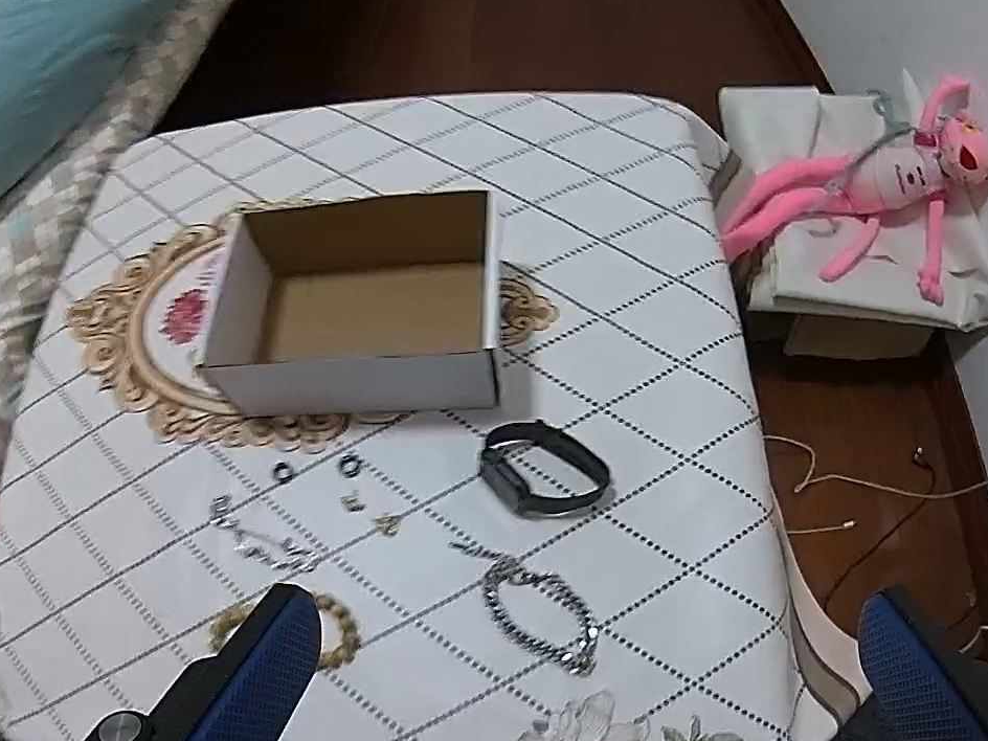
[INFO] the cardboard box or the pink plush toy in front: The cardboard box
[INFO] estimated 3D distance, the pink plush toy seen at (869,183) to the black wristband seen at (509,486): 718 mm
[INFO] object width the black wristband: 75 mm
